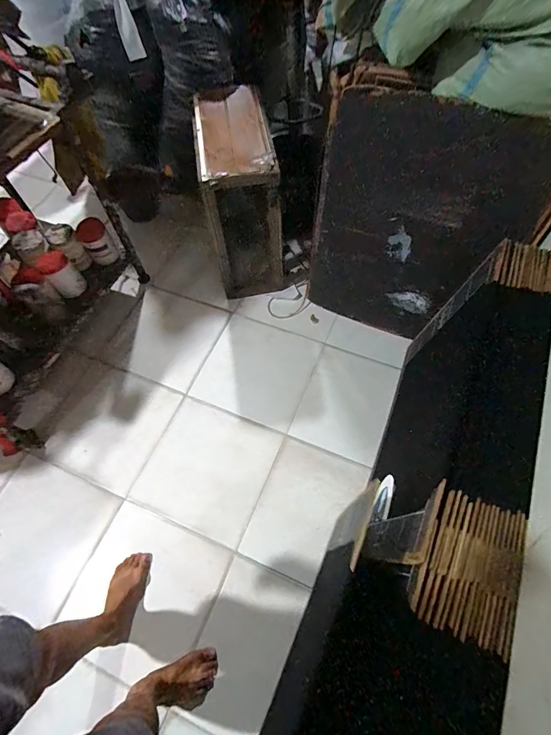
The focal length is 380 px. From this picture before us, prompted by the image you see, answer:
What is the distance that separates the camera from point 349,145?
106.9 cm

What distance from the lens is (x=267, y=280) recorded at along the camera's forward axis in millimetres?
1563

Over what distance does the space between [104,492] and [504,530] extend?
1159mm

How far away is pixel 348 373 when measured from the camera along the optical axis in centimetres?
145.3

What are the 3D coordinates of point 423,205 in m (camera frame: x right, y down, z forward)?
(0.454, -0.496, 1.166)

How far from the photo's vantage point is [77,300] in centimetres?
145.7

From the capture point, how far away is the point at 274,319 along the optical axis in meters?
1.568

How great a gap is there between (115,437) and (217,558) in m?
0.549

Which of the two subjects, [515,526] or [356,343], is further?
[356,343]

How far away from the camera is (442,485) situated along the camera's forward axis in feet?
2.205

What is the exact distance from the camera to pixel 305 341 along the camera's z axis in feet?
5.014

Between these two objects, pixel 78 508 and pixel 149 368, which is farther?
pixel 149 368

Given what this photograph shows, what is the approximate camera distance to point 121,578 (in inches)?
43.79

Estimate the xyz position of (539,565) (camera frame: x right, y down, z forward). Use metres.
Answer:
(0.402, 0.300, 0.577)

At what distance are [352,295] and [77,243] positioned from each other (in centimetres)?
104.2

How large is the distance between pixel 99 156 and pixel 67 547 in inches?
51.30

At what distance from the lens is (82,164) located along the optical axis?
133.6cm

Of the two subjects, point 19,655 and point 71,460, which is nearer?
point 19,655

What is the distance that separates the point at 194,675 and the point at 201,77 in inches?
76.41

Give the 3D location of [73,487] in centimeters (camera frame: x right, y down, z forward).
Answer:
(-68.5, 40.6, 129.0)

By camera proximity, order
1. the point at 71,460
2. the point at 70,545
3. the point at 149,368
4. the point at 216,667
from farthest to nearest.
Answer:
the point at 149,368, the point at 71,460, the point at 70,545, the point at 216,667

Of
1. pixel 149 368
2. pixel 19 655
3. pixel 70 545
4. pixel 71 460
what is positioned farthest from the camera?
pixel 149 368

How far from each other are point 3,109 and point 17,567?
1.310 meters
